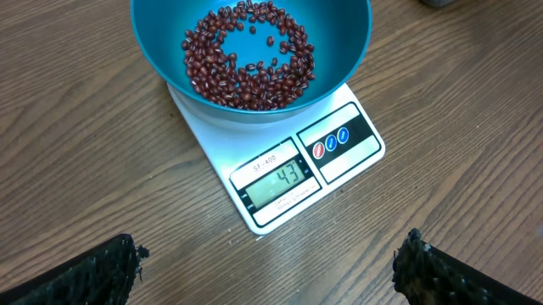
Compute the x-y correction (gripper frame, no approach) needed to point the gripper at the blue bowl @ (x=336, y=20). [m] A rough figure will do. Count right and down as positive.
(+0.05, -0.07)

What's the sideways correction so the jaws line up with the white scale @ (x=282, y=163)? [m] A rough figure will do. Positive means right.
+0.01

How deep is the white scale @ (x=282, y=163) relative to the fingertips, in the gripper's pointing direction? [m] A rough figure will do.
0.15

Still short of the blue bowl @ (x=336, y=20) after the jaws advance 0.4 m straight ahead?
nope

